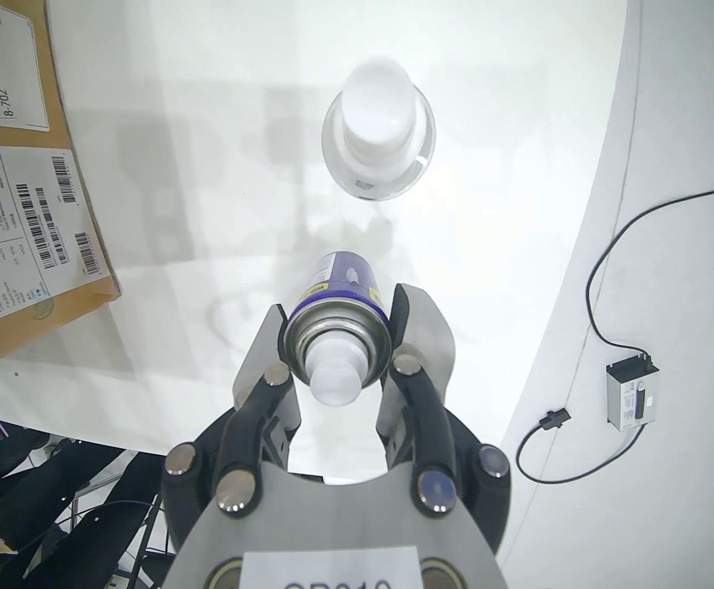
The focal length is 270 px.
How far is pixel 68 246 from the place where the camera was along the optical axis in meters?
0.191

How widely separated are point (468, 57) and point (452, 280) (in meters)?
0.140

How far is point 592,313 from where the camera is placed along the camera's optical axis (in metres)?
0.705

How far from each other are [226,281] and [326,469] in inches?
8.87

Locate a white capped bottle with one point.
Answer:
(379, 139)

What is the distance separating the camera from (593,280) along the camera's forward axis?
67.8 centimetres

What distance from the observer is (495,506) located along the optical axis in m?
0.062

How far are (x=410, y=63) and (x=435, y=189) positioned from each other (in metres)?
0.075

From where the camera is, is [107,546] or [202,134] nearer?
[202,134]

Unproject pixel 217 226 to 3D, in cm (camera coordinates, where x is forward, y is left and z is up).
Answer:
(20.4, 9.9, 4.5)

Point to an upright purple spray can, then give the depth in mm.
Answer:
(343, 290), 101 mm

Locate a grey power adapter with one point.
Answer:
(630, 399)

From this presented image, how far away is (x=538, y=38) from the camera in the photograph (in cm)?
14.2

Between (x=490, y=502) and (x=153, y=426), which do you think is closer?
(x=490, y=502)

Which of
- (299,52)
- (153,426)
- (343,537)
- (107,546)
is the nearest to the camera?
(343,537)

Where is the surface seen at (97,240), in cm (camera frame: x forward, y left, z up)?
(21.6, 20.7, 3.9)

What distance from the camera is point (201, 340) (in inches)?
9.67

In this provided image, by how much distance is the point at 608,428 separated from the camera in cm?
82.2

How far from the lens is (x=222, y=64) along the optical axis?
6.45 inches

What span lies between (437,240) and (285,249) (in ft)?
0.367
